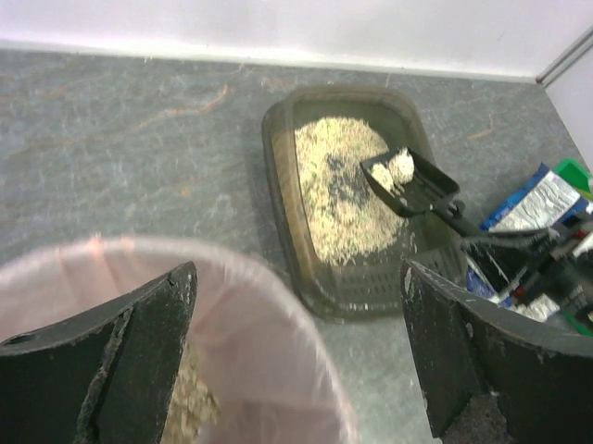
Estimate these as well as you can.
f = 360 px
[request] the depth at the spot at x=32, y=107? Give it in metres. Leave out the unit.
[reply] 0.527
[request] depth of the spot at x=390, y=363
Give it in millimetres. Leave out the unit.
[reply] 501
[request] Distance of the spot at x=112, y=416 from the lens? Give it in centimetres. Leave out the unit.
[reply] 8.4
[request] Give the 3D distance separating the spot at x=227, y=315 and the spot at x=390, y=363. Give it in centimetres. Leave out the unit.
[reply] 32.6
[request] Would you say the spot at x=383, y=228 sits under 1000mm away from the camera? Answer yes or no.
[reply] Yes.
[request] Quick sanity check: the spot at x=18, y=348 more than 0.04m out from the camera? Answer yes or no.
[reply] Yes.
